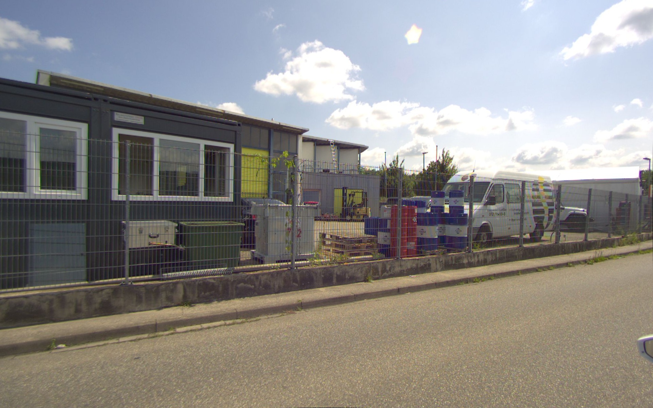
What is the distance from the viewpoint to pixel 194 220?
509 centimetres

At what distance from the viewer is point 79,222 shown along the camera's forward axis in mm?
4653

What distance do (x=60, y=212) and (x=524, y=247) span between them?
11.0 meters

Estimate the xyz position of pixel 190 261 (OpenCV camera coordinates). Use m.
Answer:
(-2.17, 0.82, 5.24)

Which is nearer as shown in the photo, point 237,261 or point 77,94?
point 77,94

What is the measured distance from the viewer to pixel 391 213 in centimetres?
753

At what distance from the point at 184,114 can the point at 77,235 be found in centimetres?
251

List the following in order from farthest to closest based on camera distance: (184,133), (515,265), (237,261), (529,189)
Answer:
(529,189) > (515,265) > (237,261) > (184,133)

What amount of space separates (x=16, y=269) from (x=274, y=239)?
3431 millimetres

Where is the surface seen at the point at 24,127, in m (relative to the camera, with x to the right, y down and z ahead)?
(-4.03, -1.00, 4.43)

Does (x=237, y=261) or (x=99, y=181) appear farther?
(x=237, y=261)

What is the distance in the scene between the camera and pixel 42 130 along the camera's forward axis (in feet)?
15.2

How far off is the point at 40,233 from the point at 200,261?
6.60ft

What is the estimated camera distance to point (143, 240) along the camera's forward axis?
487 centimetres

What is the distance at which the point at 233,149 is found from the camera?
6407 millimetres

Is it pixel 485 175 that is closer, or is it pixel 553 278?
pixel 553 278

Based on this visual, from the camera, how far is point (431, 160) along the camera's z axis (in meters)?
35.1

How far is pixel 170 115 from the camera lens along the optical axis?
222 inches

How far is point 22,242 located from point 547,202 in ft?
50.5

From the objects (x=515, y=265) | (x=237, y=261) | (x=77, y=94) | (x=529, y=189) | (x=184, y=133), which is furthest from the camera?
(x=529, y=189)

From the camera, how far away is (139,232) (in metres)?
4.78

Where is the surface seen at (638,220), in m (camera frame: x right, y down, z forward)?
(16.29, 0.72, 17.60)

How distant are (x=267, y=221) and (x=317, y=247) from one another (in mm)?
1720
